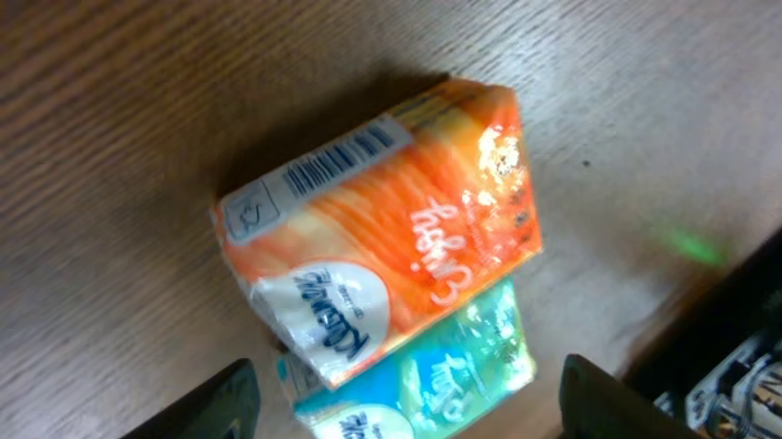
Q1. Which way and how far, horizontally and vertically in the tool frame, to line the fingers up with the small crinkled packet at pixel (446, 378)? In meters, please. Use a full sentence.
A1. In the gripper frame, pointing the fingers straight at the small crinkled packet at pixel (446, 378) calls for a shift of 0.012 m right and 0.027 m down.

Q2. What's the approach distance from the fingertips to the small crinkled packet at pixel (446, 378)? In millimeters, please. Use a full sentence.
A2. Along the gripper's pointing direction, the small crinkled packet at pixel (446, 378) lies ahead of the fingertips by 27 mm.

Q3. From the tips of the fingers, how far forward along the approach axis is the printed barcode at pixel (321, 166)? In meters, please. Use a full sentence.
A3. The along-axis distance from the fingertips to the printed barcode at pixel (321, 166) works out to 0.022 m.

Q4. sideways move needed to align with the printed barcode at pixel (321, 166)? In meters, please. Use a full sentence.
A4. The side-to-side move that centers the gripper on the printed barcode at pixel (321, 166) is 0.020 m left.

